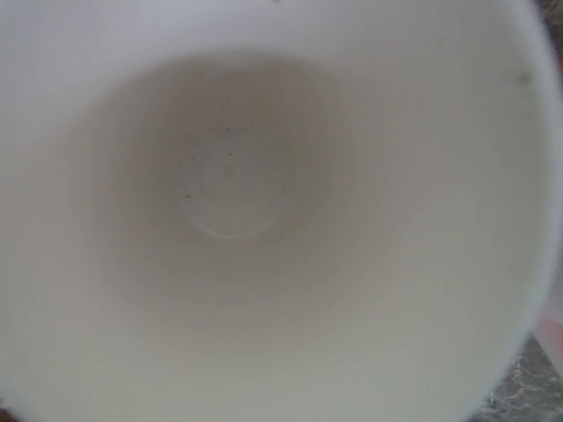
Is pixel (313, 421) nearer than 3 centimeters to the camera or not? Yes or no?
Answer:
no
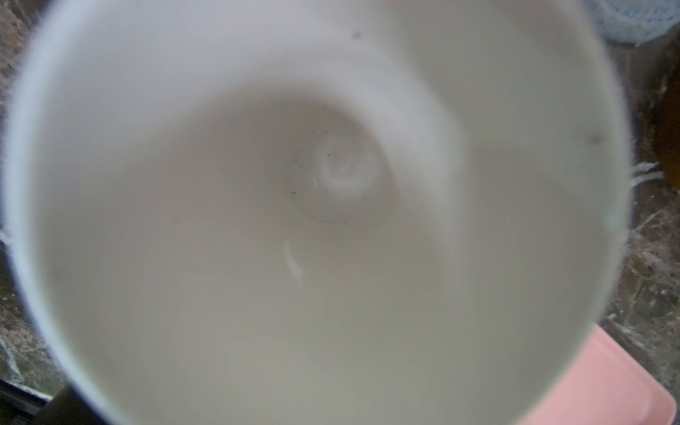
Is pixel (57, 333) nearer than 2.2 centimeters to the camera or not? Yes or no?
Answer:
no
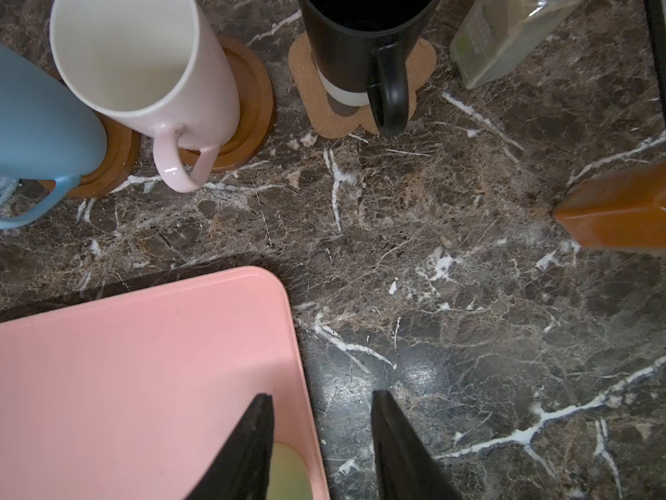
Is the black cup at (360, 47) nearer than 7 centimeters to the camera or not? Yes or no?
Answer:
no
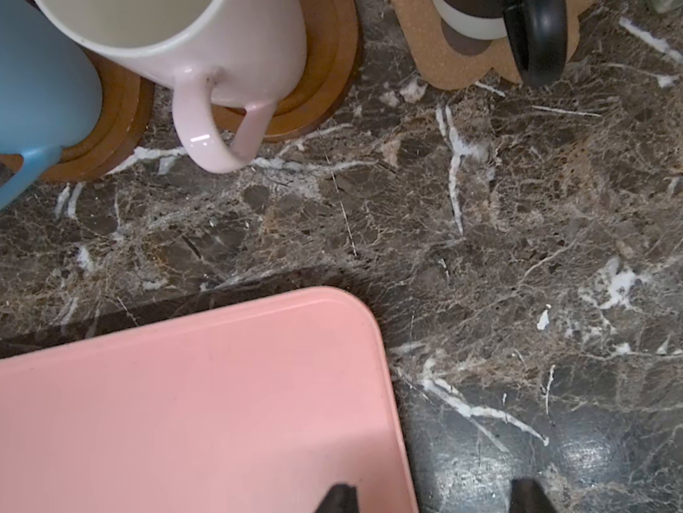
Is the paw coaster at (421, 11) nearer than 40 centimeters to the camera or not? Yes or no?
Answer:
yes
